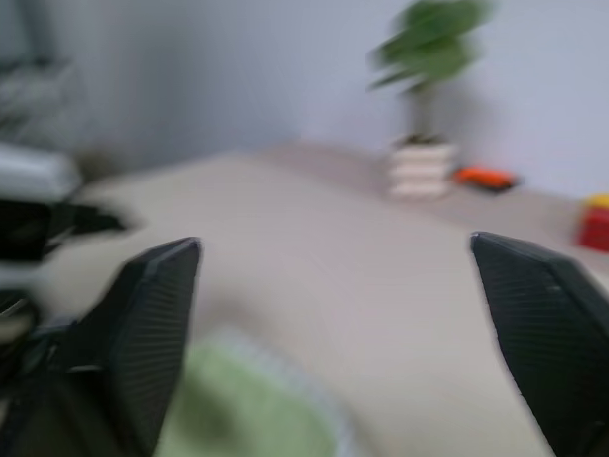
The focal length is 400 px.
pixel column 399, row 173 camera range ... 587 mm
pixel column 595, row 198 or pixel column 37, row 249 in front ... Pixel column 37, row 249
pixel column 399, row 190 distance from lens ... 596 mm
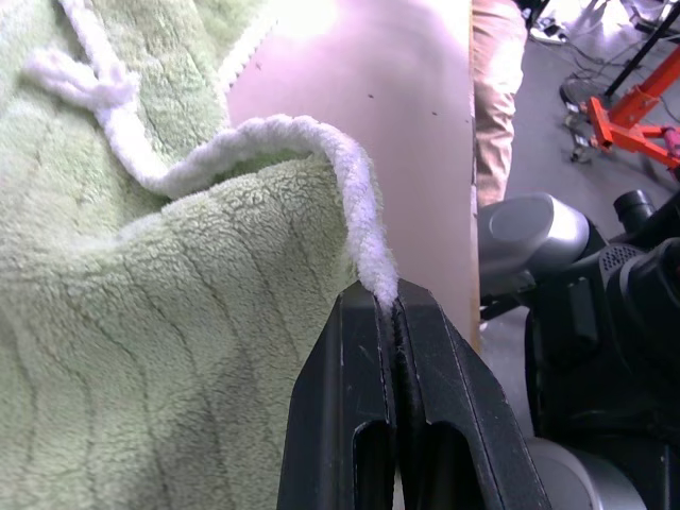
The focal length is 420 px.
pixel column 311, row 35 camera range ... 248 mm
pixel column 566, row 417 or pixel column 317, row 270 in front ... Pixel column 317, row 270
pixel column 542, row 442 distance from lens ... 251 mm
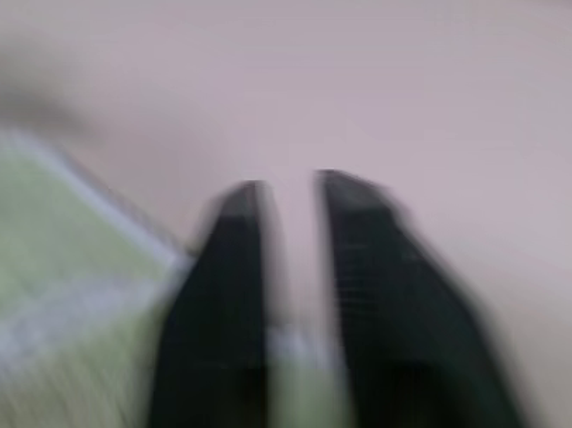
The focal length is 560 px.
pixel column 69, row 252 camera range ... 223 mm
pixel column 409, row 249 or pixel column 33, row 152 in front ... Pixel column 409, row 249
pixel column 9, row 406 distance from lens ... 173 mm
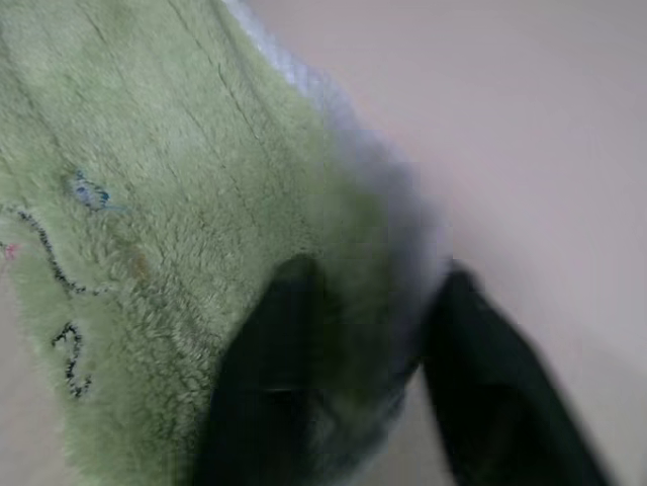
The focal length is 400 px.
pixel column 50, row 318 camera range ... 77 mm
pixel column 605, row 382 or pixel column 144, row 204 in front ... Pixel column 144, row 204
pixel column 85, row 196 distance from lens ... 90 mm
